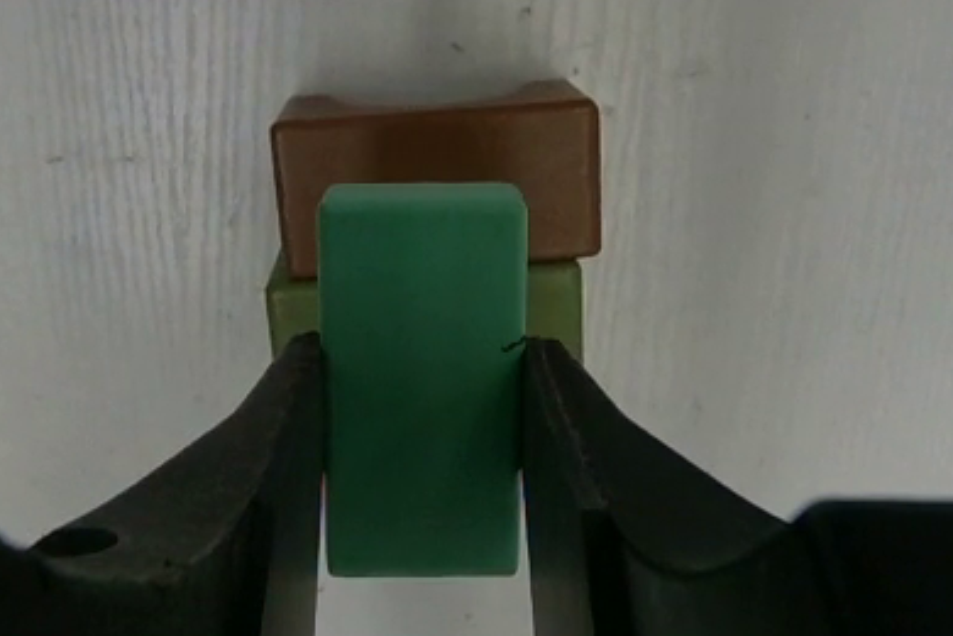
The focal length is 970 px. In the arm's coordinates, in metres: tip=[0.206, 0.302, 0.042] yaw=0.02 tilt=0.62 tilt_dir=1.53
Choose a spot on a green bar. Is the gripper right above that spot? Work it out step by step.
Green bar: pixel (423, 375)
Going straight down, the gripper lands at: (433, 334)
Gap right in the picture: about -0.002 m
Gap up in the picture: about -0.002 m
Picture right, in the arm's axes = (cos(yaw), sin(yaw)) = (cos(0.02), sin(0.02)) = (1.000, 0.020)
Picture up, in the arm's axes = (-sin(yaw), cos(yaw)) = (-0.020, 1.000)
Move = gap right * picture right + gap up * picture up = -0.002 * (1.000, 0.020) + (-0.002) * (-0.020, 1.000) = (-0.002, -0.002) m
New position = tip + move = (0.206, 0.302) + (-0.002, -0.002) = (0.204, 0.300) m
Length of the move = sqrt((-0.002)^2 + (-0.002)^2) = 0.003 m
Lined up (within 0.02 m)? 0.003 < 0.02, so yes
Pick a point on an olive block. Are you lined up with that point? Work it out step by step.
Olive block: pixel (553, 302)
Going straight down, the gripper lands at: (433, 334)
Gap right in the picture: about 0.024 m
Gap up in the picture: about -0.006 m, after correcting for the viewing angle (in raw pixels, the point is above the landing spot)
Picture right, in the arm's axes = (cos(yaw), sin(yaw)) = (cos(0.02), sin(0.02)) = (1.000, 0.020)
Picture up, in the arm's axes = (-sin(yaw), cos(yaw)) = (-0.020, 1.000)
Move = gap right * picture right + gap up * picture up = 0.024 * (1.000, 0.020) + (-0.006) * (-0.020, 1.000) = (0.024, -0.006) m
New position = tip + move = (0.206, 0.302) + (0.024, -0.006) = (0.230, 0.296) m
Length of the move = sqrt(0.024^2 + (-0.006)^2) = 0.025 m
Lined up (within 0.02 m)? 0.025 >= 0.02, so no
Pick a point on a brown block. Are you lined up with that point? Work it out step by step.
Brown block: pixel (433, 157)
Going straight down, the gripper lands at: (433, 334)
Gap right in the picture: about 0.001 m
Gap up in the picture: about 0.022 m
Picture right, in the arm's axes = (cos(yaw), sin(yaw)) = (cos(0.02), sin(0.02)) = (1.000, 0.020)
Picture up, in the arm's axes = (-sin(yaw), cos(yaw)) = (-0.020, 1.000)
Move = gap right * picture right + gap up * picture up = 0.001 * (1.000, 0.020) + 0.022 * (-0.020, 1.000) = (0.001, 0.022) m
New position = tip + move = (0.206, 0.302) + (0.001, 0.022) = (0.207, 0.324) m
Length of the move = sqrt(0.001^2 + 0.022^2) = 0.022 m
Lined up (within 0.02 m)? 0.022 >= 0.02, so no
